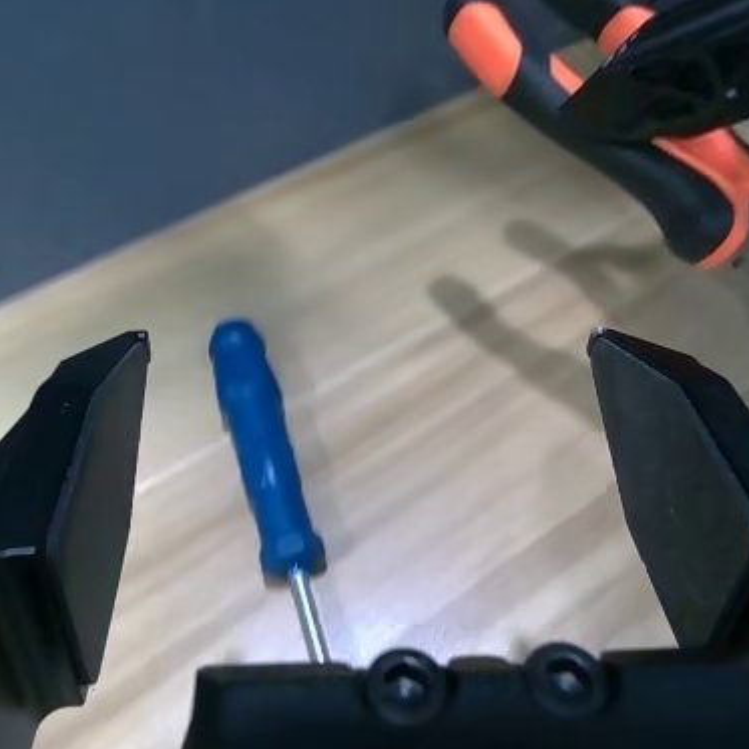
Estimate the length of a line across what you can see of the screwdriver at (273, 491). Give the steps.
True size ≈ 1.6 cm
Opposite edges: (247, 498), (300, 485)
Size in the image = sqrt((300 - 247)^2 + (498 - 485)^2) = 55 px
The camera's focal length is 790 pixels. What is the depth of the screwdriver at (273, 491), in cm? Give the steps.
Depth = focal length * true size / size in the image = 790 * 1.6 / 55 = 23.0 cm
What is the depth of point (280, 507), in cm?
22.9
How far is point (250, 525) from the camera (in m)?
0.239
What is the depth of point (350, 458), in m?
0.254
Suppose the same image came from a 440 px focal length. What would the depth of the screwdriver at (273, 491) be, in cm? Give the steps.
Depth = focal length * true size / size in the image = 440 * 1.6 / 55 = 12.8 cm
